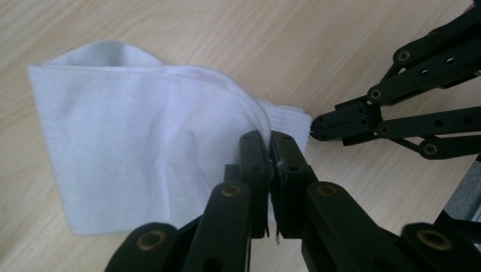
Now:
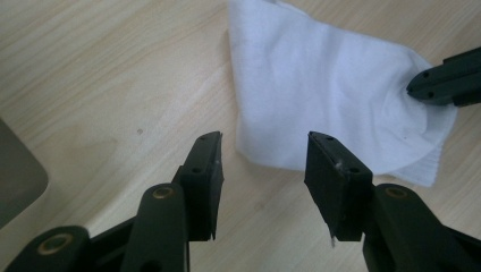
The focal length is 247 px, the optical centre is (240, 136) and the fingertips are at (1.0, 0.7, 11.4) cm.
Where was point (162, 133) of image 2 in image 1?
[31, 206]
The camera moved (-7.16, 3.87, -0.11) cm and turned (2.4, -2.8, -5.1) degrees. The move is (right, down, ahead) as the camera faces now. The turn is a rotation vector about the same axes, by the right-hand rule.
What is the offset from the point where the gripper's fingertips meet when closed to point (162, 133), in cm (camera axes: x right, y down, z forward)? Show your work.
Same point in image 1: (31, 206)
Lens distortion: small
With the camera's turn undone = (31, 206) rotated by (-2.4, 2.8, 5.1) degrees = (43, 196)
Disparity in x = 43 - 162 = -119 px
Pixels from centre = 43 - 240 = -197 px
Depth = (focal length × move right - pixels from centre × move ahead) / disparity = (247 × (-7.16) - (-197) × (-0.11)) / (-119) = (-1768.52 - 21.67) / (-119) = -1790.19 / (-119) = 15.0 cm
Right of the camera = (x - centre x) × depth / focal length = (162 - 240) × 15.0 / 247 = -4.7 cm
Down from the camera = (y - centre y) × depth / focal length = (133 - 136) × 15.0 / 247 = -0.2 cm
From the fingertips = (right, down, depth) - fingertips = (-4.7, -0.2, 15.0) - (1.0, 0.7, 11.4) = (-5.7, -0.9, 3.6) cm
Between the fingers? no
